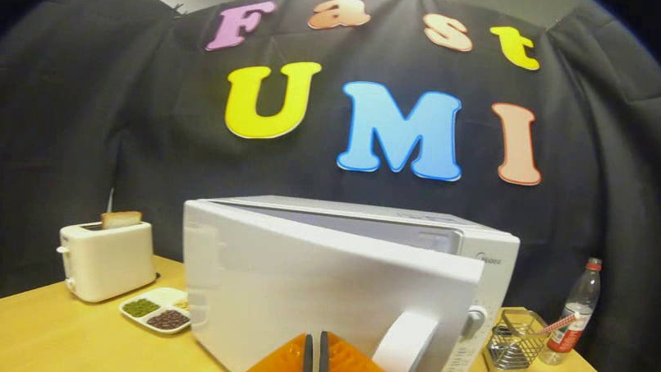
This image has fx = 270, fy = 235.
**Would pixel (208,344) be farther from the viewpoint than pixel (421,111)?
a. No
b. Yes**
a. No

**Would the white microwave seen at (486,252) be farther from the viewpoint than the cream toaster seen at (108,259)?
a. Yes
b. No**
b. No

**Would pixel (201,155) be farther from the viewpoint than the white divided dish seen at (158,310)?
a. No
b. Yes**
b. Yes

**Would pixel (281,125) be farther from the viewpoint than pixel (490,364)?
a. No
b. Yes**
b. Yes

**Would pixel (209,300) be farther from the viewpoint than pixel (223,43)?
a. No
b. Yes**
a. No

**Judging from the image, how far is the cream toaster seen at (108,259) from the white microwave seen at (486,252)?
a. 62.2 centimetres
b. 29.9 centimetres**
a. 62.2 centimetres

